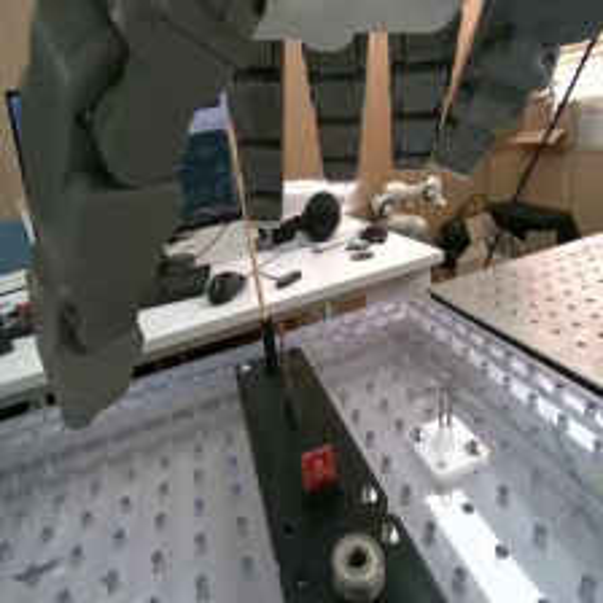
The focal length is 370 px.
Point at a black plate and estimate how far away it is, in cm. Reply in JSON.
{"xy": [300, 418], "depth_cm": 28.5}
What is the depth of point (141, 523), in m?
0.236
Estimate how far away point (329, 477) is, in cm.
22.3
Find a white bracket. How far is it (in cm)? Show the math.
Position in the image: (448, 453)
Edge pixels: (423, 464), (470, 433)
Size in pixels = sqrt((470 - 423)^2 + (464 - 433)^2) = 56 px
Real size: about 3.8 cm
Distance = focal length * real size / size in pixels = 370 * 3.8 / 56 = 25.1 cm
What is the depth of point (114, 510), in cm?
24.9
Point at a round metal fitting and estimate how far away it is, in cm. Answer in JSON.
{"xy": [359, 563], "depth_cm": 17.3}
